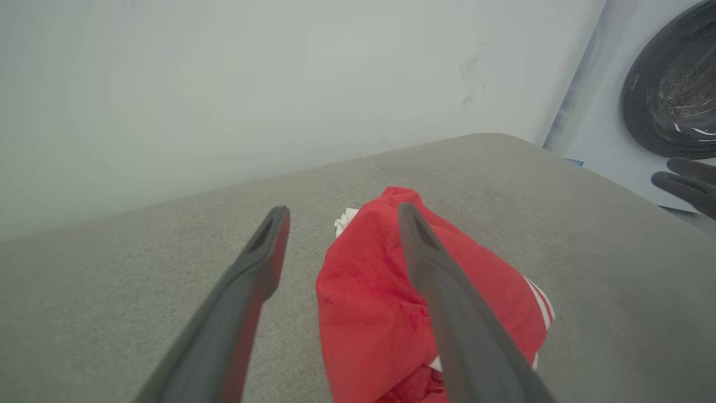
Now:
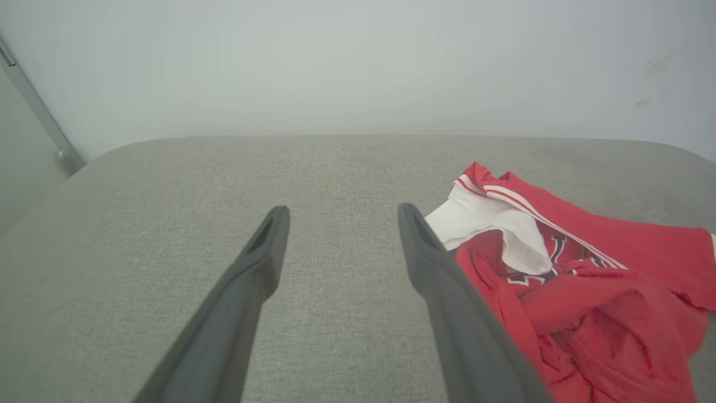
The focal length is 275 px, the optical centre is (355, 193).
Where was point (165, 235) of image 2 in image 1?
out of view
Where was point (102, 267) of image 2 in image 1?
out of view
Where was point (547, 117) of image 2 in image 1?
[396, 130]
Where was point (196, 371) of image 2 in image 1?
on the gripper
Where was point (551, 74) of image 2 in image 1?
[385, 92]
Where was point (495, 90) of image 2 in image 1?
[341, 115]
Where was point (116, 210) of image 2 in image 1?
out of view
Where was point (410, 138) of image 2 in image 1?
[256, 186]
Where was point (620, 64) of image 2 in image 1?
[440, 74]
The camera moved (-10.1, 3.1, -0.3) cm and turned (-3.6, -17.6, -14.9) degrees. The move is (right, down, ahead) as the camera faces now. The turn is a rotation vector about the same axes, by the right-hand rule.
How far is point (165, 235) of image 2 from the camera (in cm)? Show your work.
In image 1: out of view, so can't triangulate
Depth ≈ 27.4 cm
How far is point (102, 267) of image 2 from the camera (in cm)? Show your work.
In image 1: out of view, so can't triangulate
Depth ≈ 24.6 cm
